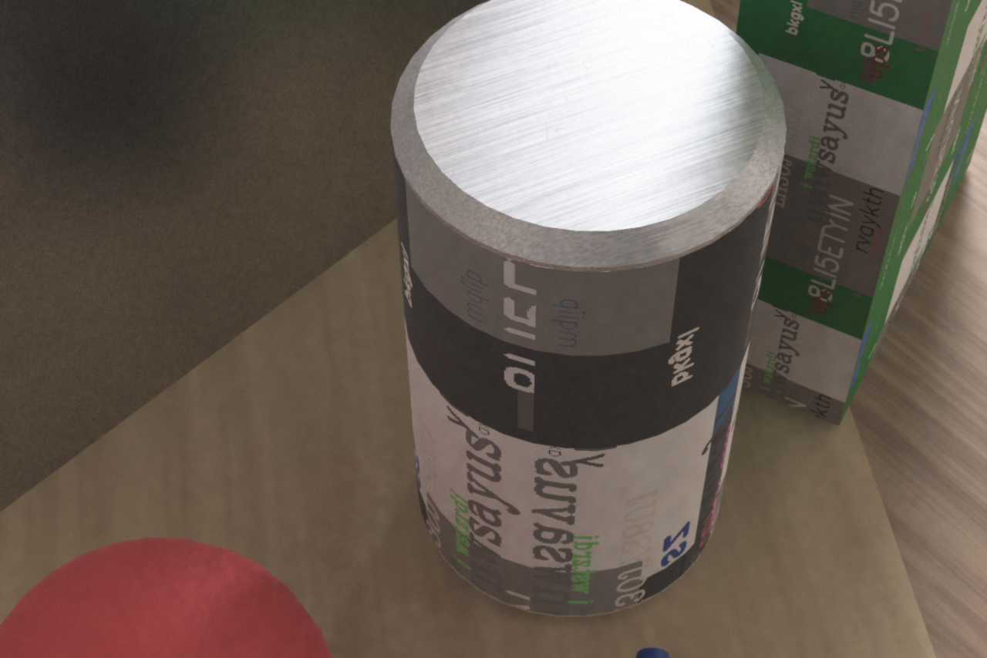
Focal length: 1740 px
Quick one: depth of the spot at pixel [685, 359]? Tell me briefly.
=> About 11.7 in.
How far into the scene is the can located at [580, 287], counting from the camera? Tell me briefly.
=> Roughly 10.8 in.
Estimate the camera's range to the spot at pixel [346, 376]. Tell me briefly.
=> Around 15.9 in.
